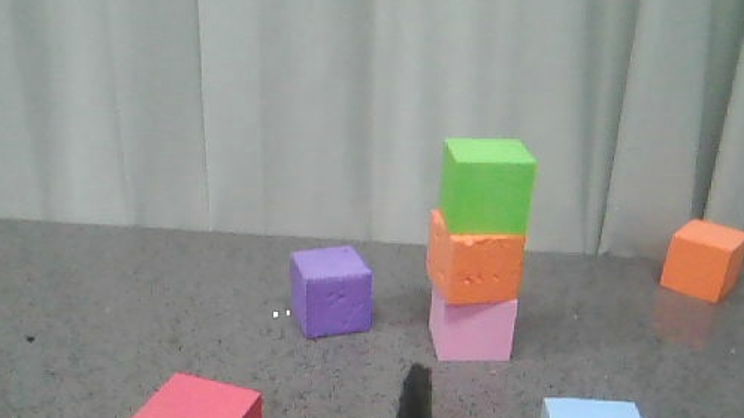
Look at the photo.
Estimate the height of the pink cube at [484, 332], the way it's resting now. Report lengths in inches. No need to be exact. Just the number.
2
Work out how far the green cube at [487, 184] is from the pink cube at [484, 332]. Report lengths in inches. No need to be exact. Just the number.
5
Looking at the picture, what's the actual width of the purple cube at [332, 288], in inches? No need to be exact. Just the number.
3
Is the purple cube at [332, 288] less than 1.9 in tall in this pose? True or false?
False.
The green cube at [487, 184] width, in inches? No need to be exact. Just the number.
3
